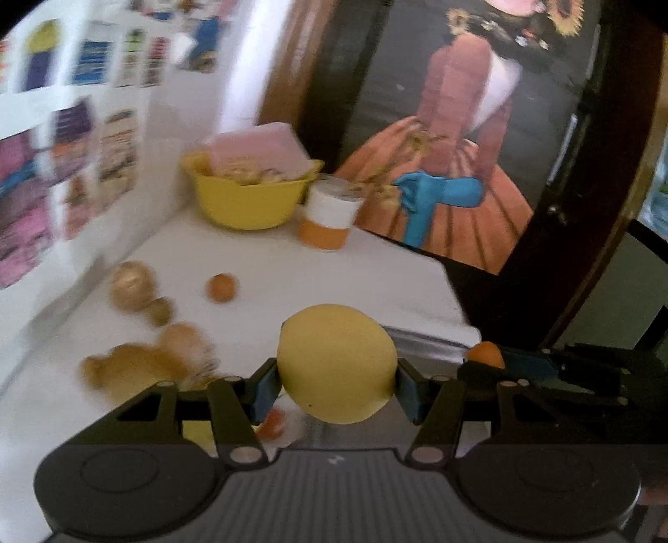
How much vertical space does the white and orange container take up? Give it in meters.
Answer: Around 0.102 metres
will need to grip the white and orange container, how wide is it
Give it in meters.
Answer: Around 0.078 metres
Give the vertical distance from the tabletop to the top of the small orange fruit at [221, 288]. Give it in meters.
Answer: Around 0.024 metres
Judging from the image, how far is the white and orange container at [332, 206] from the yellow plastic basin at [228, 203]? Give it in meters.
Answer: Around 0.150 metres
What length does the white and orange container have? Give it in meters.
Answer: Around 0.114 metres
